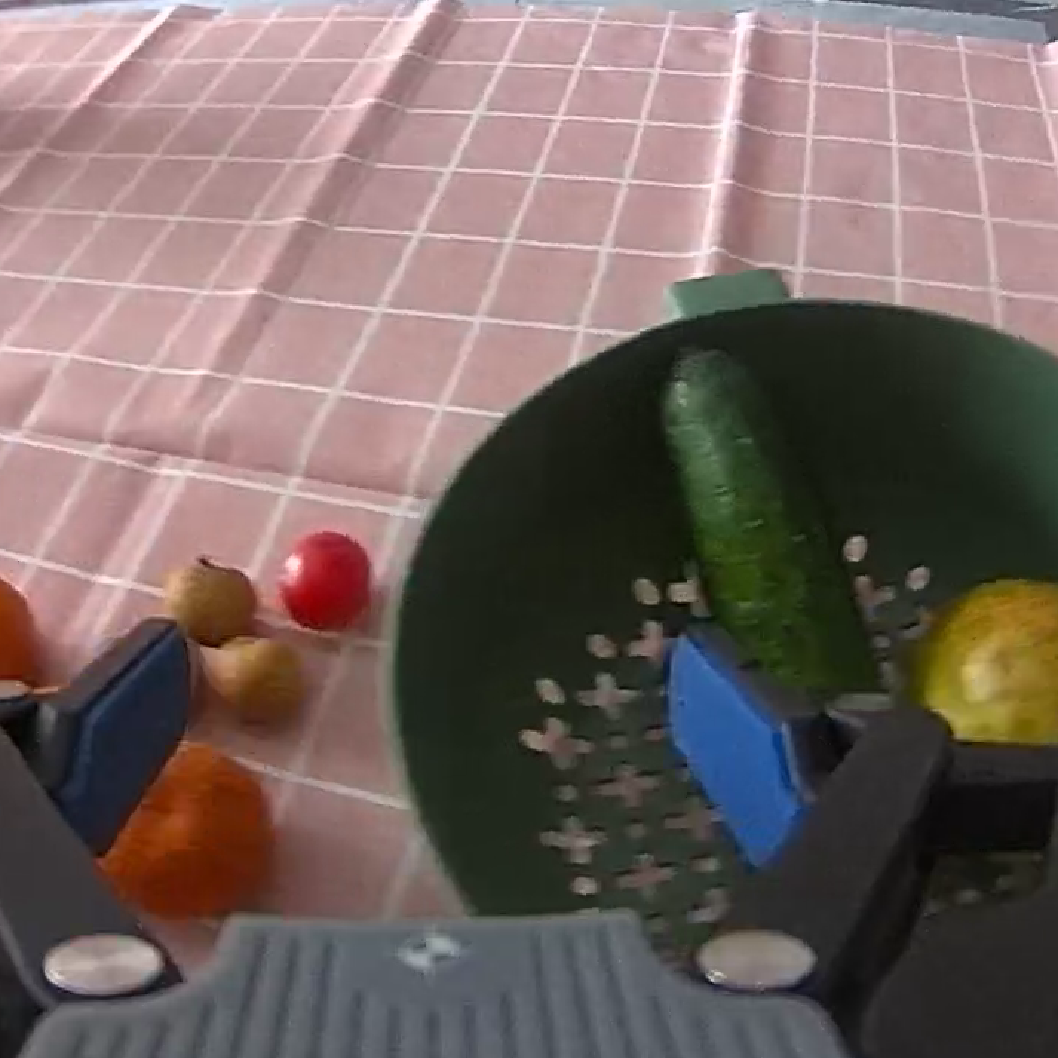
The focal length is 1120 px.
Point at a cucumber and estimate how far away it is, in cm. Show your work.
Position in the image: (766, 555)
Edges: (696, 549), (818, 509)
Apparent size = √((818 - 696)² + (549 - 509)²) = 128 px
Physical size ≈ 3.0 cm
Depth = focal length · physical size / apparent size = 1120 · 3.0 / 128 = 26.2 cm
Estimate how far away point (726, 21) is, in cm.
55.2
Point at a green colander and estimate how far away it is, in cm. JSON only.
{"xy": [956, 454], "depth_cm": 27.7}
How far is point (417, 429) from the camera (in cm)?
37.6
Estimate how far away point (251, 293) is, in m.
0.440
